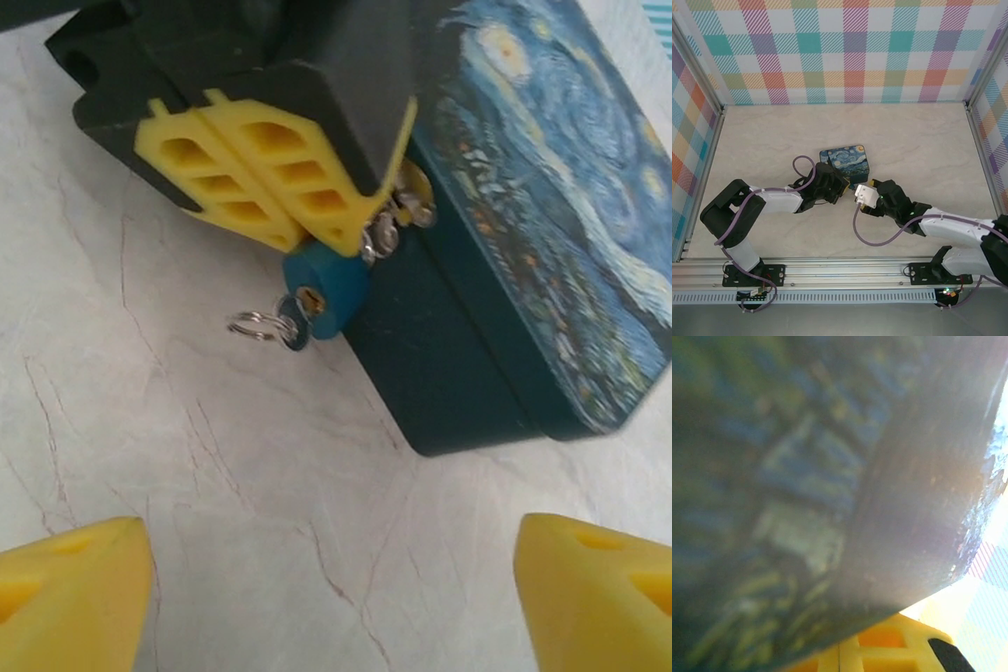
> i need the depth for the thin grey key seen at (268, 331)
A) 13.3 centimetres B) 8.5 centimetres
A
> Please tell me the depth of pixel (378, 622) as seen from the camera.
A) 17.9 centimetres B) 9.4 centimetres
A
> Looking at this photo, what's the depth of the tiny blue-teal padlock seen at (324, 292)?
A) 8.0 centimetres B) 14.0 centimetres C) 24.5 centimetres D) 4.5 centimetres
B
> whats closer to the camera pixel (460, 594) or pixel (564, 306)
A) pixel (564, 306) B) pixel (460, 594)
A
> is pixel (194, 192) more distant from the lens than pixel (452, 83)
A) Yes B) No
B
